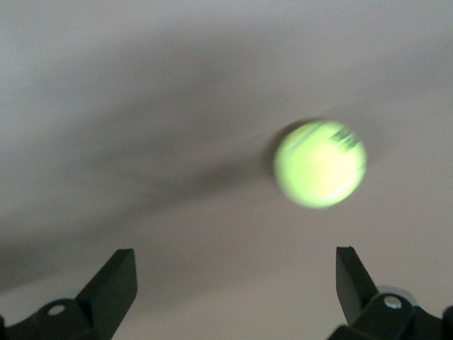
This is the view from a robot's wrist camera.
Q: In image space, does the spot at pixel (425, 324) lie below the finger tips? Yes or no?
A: Yes.
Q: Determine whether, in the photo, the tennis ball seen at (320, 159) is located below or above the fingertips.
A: Above.
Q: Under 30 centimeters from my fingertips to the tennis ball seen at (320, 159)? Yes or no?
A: Yes.
